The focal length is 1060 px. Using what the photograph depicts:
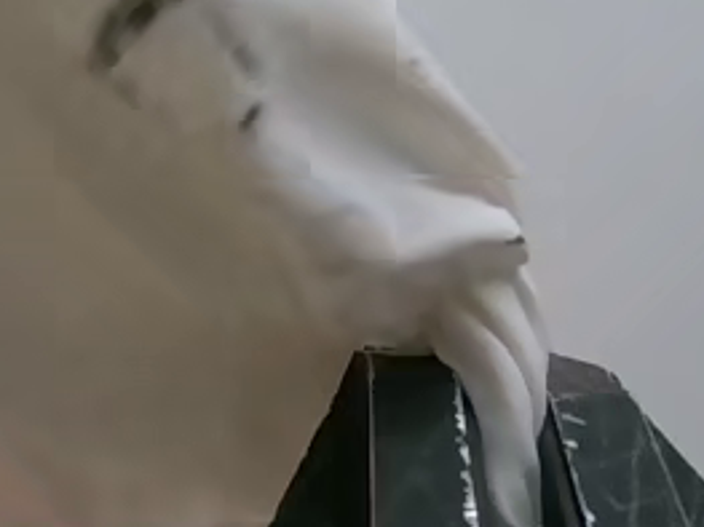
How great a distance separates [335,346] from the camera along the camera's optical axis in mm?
82

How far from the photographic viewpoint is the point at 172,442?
0.347ft

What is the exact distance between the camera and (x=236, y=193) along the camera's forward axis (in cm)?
7.8

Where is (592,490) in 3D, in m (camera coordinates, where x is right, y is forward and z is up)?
(0.016, 0.069, -0.015)

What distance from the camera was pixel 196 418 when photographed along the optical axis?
0.331 feet

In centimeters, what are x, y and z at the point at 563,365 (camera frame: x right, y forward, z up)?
(1.6, 7.9, -0.8)

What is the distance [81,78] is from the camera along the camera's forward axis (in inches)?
3.12

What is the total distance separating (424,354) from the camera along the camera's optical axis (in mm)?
78

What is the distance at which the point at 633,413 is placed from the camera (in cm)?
7.4

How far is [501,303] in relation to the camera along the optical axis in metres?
0.077

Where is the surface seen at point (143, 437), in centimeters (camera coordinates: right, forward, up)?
(-2.1, 10.8, -1.8)

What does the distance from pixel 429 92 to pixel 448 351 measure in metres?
0.019

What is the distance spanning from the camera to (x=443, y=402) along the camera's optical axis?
74mm

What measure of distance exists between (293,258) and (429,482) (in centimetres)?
2.0
